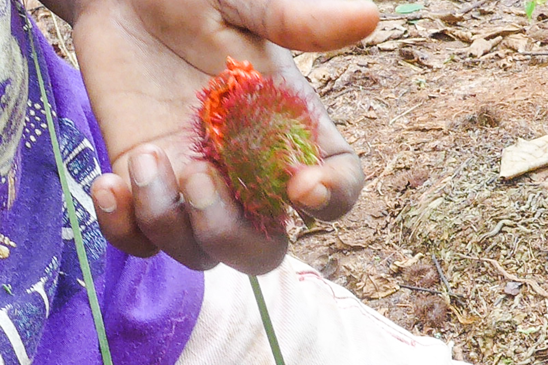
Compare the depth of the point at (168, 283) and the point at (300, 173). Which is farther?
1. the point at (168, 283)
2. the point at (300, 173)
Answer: 1
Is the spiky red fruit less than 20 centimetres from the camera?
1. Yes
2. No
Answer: 2
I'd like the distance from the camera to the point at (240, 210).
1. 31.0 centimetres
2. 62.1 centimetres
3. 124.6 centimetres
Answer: 1
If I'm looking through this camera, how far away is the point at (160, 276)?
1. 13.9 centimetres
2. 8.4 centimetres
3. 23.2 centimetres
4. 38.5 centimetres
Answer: 4
